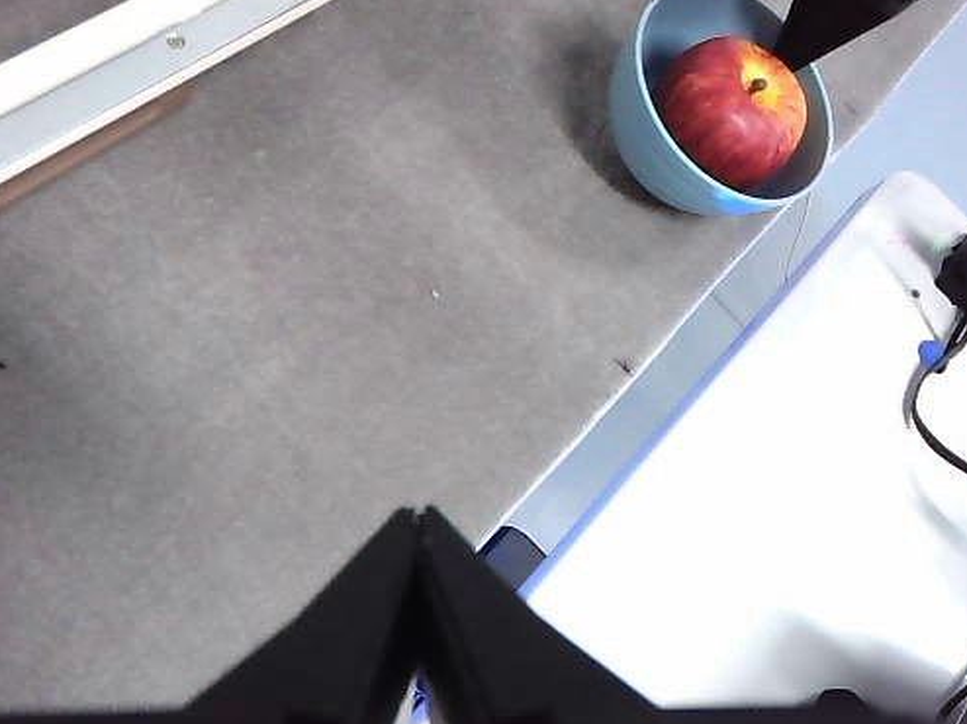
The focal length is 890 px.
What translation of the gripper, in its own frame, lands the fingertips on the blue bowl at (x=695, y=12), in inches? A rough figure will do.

6 in right, 3 in up, 15 in forward

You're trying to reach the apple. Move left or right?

right

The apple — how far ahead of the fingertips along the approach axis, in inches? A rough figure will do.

13 in

